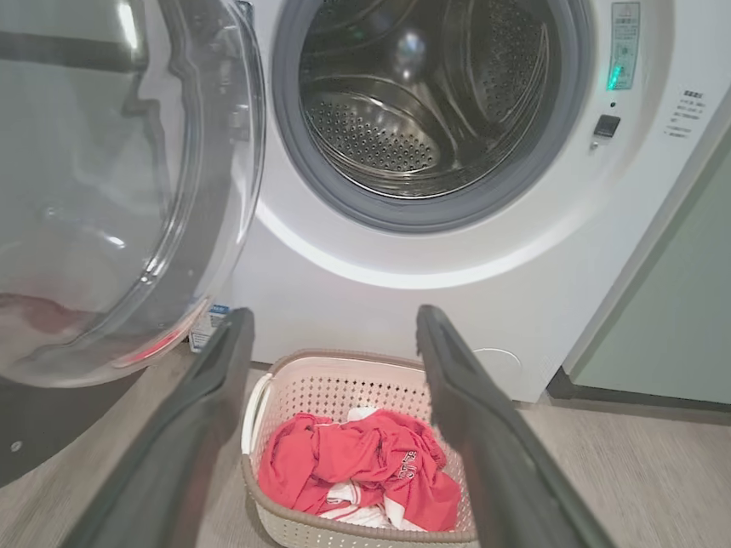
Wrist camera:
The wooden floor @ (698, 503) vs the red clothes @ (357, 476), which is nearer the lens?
The red clothes.

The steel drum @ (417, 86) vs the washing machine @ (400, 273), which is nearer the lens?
The washing machine.

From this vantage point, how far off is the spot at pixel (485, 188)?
About 533 millimetres.

